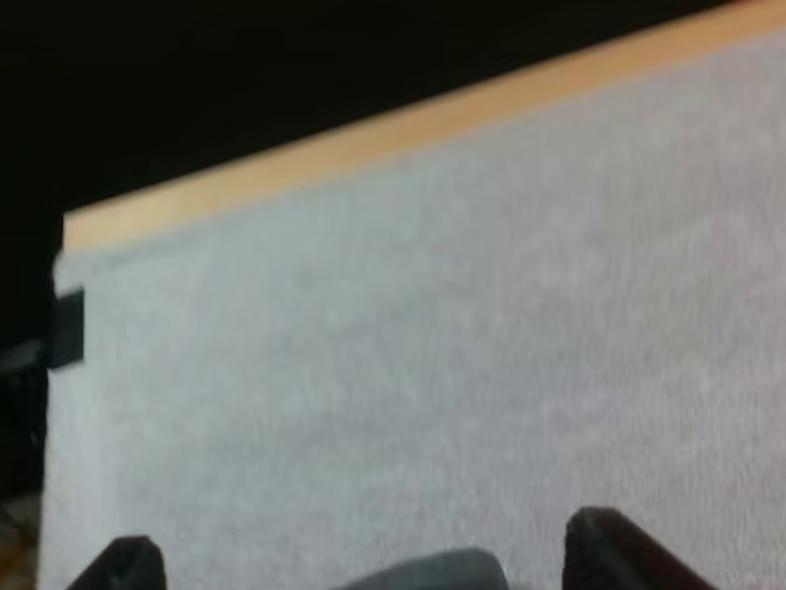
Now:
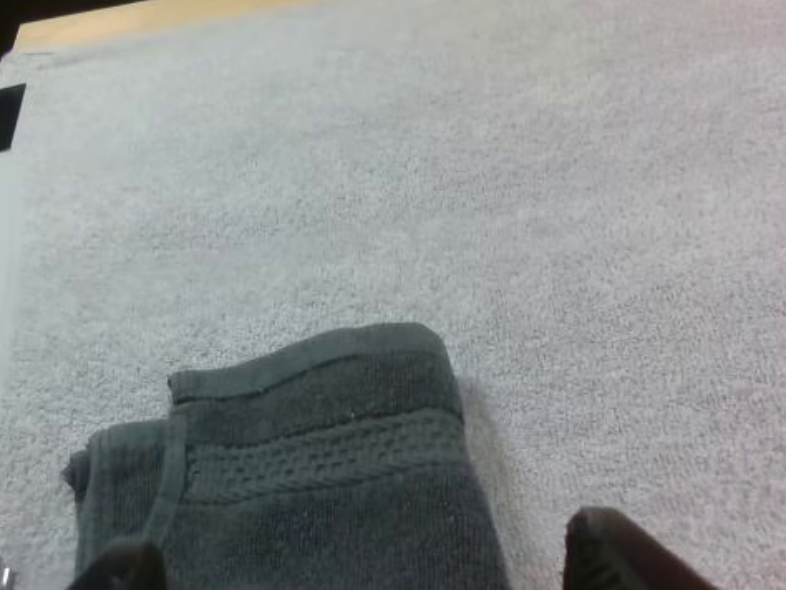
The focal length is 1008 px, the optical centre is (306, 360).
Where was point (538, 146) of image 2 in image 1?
[550, 333]
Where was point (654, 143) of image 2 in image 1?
[651, 325]
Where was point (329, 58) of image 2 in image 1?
[351, 243]
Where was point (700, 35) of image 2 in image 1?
[681, 201]
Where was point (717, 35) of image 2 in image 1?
[695, 200]
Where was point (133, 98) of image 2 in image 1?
[183, 298]
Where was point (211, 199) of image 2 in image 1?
[271, 406]
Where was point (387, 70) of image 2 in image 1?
[405, 254]
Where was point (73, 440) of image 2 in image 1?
out of view
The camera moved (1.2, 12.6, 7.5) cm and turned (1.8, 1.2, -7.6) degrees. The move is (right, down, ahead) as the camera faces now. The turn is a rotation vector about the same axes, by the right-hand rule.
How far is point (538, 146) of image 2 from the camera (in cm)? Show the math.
In image 1: (550, 333)
Lens distortion: small
With the camera's turn undone = (550, 333) rotated by (-1.8, -1.2, 7.6) degrees = (527, 396)
Shift in y = 396 - 146 = 250 px
Pixels from centre = 396 - 360 = 36 px
Depth = (focal length * move down - pixels from centre * move ahead) / shift = (1008 * 12.6 - 36 * 7.5) / 250 = (12700.8 - 270) / 250 = 12430.8 / 250 = 49.7 cm
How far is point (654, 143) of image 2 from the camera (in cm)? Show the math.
In image 1: (651, 325)
Lens distortion: small
With the camera's turn undone = (651, 325) rotated by (-1.8, -1.2, 7.6) degrees = (627, 401)
Shift in y = 401 - 143 = 258 px
Pixels from centre = 401 - 360 = 41 px
Depth = (focal length * move down - pixels from centre * move ahead) / shift = (1008 * 12.6 - 41 * 7.5) / 258 = (12700.8 - 307.5) / 258 = 12393.3 / 258 = 48.0 cm
